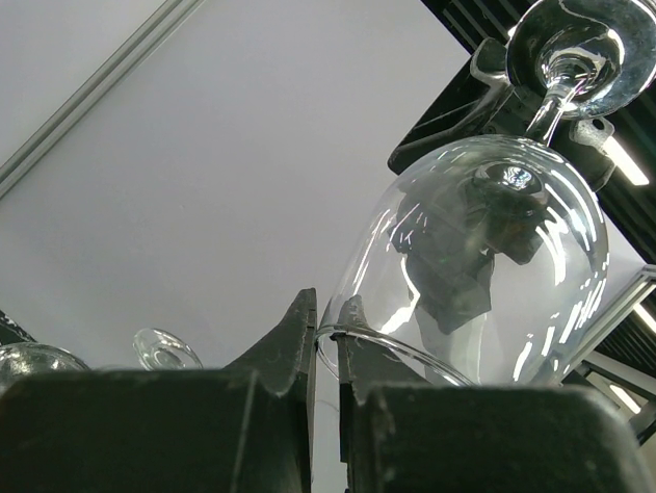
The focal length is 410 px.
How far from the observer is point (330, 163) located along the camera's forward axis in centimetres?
79.5

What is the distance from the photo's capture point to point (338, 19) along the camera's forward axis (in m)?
0.781

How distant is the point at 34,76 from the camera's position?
63.4 centimetres

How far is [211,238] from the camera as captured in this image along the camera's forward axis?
31.08 inches

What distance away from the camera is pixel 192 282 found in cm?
79.2

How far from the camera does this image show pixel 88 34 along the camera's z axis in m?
0.654

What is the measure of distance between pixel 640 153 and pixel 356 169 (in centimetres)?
201.3

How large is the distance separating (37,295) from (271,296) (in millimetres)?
446

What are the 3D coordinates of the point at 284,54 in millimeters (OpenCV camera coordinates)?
(-84, -367, 777)

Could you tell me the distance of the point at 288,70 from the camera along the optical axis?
77.9 centimetres

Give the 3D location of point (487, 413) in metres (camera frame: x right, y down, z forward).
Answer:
(0.013, 0.013, 0.032)

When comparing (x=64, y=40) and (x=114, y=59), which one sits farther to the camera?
(x=114, y=59)

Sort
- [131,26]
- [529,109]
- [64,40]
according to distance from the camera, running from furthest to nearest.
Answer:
1. [131,26]
2. [64,40]
3. [529,109]

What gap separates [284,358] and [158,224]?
2.517 ft

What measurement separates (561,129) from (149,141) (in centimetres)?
73.4

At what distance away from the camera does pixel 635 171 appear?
212.1 centimetres

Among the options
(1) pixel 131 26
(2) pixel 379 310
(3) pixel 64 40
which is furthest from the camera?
(1) pixel 131 26

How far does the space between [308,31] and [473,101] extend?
65.7cm

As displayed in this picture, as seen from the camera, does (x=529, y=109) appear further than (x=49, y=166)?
No

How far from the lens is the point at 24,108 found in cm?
66.8

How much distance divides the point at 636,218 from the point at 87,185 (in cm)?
275.2

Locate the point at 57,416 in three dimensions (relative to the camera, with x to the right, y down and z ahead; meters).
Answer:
(-0.022, 0.014, 0.032)

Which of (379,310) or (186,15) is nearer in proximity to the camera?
(379,310)
